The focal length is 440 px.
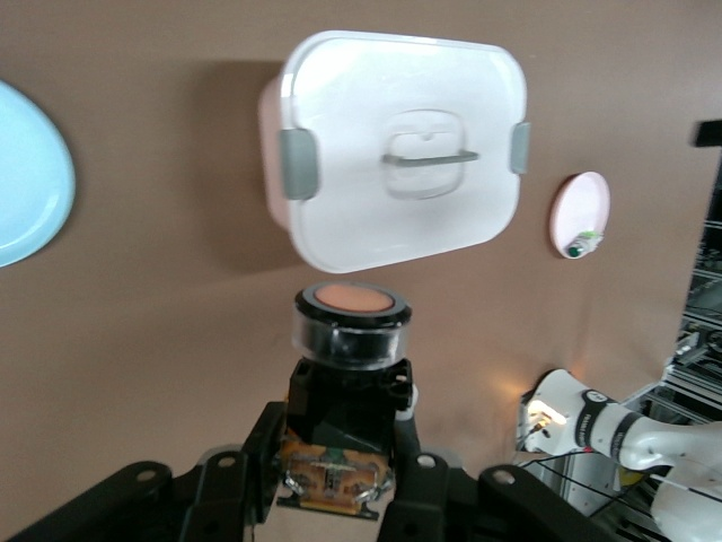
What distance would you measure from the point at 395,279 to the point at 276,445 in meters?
0.580

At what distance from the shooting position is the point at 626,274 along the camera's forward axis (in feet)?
3.697

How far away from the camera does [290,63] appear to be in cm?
39.4

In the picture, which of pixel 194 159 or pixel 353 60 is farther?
pixel 194 159

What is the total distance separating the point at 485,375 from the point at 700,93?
35.58 inches

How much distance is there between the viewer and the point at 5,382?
463mm

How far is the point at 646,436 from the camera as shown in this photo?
0.846m

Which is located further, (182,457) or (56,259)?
(182,457)

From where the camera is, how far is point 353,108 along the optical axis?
42.9 cm

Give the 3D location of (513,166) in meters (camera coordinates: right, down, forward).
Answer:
(0.195, -0.143, 0.570)

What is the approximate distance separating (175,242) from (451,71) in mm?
373

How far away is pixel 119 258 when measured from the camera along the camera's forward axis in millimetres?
491

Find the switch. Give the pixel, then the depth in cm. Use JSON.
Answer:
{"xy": [351, 338], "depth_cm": 11.6}

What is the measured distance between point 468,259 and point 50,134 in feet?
2.062

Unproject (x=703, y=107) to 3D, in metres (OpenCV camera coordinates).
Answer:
(0.871, -0.432, 1.115)

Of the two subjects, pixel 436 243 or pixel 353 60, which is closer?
pixel 353 60

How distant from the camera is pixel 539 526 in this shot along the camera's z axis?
0.091 meters

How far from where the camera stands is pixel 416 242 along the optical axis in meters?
0.520
